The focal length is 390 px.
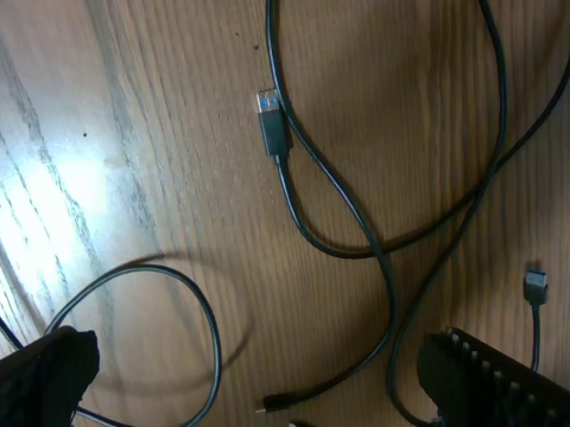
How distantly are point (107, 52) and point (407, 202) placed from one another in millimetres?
215

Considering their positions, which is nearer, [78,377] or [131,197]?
[78,377]

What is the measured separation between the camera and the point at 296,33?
23.4cm

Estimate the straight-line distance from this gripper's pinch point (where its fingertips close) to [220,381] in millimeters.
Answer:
212

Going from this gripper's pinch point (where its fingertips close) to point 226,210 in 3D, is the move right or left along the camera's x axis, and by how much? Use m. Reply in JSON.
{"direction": "left", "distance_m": 0.032}

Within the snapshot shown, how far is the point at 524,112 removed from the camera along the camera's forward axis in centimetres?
27.4

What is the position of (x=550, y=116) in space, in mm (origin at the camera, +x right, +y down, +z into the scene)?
(184, -67, 278)

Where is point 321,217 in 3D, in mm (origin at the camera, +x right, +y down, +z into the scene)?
(24, 3, 266)

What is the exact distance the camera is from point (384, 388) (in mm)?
312

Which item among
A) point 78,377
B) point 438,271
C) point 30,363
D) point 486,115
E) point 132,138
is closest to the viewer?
point 30,363

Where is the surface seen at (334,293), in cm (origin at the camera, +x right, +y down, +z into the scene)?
(3.5, 5.8, 28.3)

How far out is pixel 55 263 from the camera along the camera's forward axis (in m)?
0.242

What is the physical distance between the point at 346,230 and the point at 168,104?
14.4cm

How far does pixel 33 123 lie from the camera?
220mm

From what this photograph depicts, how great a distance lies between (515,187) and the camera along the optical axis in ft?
0.942

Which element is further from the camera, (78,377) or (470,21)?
(470,21)

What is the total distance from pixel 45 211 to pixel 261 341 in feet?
0.561

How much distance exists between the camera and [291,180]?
0.256 m

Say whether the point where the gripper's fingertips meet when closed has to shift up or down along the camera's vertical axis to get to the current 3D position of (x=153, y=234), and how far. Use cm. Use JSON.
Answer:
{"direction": "up", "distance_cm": 2.0}

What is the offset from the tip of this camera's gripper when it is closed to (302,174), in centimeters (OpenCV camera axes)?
(1.8, -5.9, 16.2)

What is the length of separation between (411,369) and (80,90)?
0.310 m

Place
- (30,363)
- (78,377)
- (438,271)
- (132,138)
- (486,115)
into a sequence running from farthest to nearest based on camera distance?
(438,271), (486,115), (132,138), (78,377), (30,363)

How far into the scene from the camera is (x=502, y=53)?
10.23 inches

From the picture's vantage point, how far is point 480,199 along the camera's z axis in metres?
0.281

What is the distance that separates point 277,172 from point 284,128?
28mm

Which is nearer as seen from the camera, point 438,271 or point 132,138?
point 132,138

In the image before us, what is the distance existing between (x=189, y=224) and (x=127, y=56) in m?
0.109
